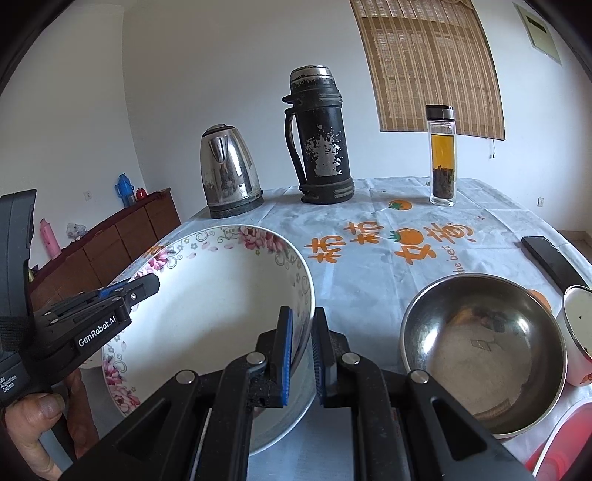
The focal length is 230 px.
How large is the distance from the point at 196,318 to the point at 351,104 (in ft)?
5.89

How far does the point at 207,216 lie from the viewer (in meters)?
0.63

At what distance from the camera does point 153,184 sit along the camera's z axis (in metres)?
2.19

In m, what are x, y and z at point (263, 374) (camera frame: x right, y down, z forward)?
(-0.012, 0.043, 0.073)

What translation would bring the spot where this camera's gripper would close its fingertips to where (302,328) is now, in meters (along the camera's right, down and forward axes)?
(0.001, 0.003, -0.013)

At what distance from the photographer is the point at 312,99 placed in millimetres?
402

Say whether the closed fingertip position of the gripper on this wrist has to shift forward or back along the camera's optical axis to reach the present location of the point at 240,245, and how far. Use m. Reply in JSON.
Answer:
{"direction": "forward", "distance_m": 0.060}

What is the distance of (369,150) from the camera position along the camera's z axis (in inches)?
62.51

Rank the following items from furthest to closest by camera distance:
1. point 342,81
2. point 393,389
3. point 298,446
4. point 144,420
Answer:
point 342,81 > point 298,446 > point 393,389 > point 144,420

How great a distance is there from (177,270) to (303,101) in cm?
43.0

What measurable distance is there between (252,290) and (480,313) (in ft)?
0.59

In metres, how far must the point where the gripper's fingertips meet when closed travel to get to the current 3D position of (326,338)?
0.04

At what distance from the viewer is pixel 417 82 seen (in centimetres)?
119.7

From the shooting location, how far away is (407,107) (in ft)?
4.38

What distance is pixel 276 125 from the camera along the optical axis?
162.6 cm

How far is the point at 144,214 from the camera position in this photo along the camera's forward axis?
184.6 cm

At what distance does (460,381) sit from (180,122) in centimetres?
250.6

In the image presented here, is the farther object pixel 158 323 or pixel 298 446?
pixel 158 323

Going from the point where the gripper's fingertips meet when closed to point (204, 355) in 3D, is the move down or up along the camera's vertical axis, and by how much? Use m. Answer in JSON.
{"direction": "down", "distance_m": 0.038}

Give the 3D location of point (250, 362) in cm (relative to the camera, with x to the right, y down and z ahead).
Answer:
(-1.7, 3.8, 7.3)

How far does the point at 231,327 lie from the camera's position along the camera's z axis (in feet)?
0.52

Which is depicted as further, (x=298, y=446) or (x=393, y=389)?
(x=298, y=446)

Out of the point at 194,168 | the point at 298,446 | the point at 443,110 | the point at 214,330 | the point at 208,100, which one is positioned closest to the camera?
the point at 298,446

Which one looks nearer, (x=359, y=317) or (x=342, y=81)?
(x=359, y=317)

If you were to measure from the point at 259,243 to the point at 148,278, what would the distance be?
107 millimetres

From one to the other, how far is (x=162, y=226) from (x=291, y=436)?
2.48 meters

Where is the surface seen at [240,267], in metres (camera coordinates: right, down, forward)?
(-0.048, 0.011, 0.186)
